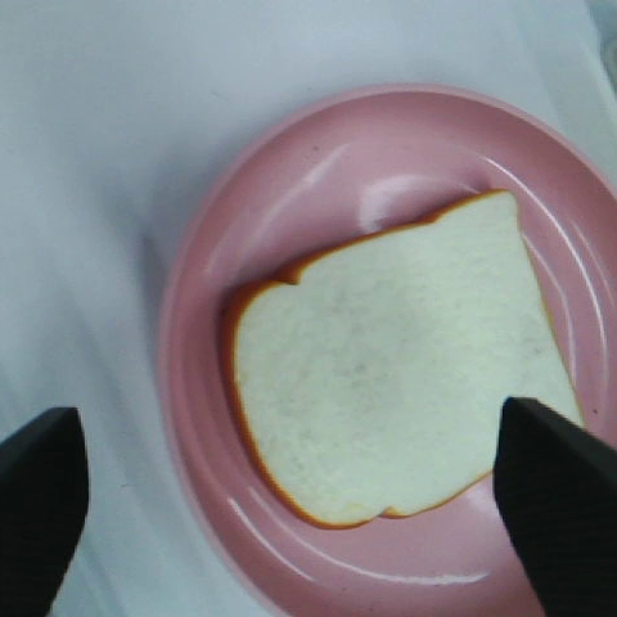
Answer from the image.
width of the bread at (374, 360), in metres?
0.128 m.
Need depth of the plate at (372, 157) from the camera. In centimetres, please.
25.5 cm.
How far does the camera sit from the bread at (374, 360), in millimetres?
230 mm.
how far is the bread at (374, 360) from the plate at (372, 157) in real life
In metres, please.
0.083 m.
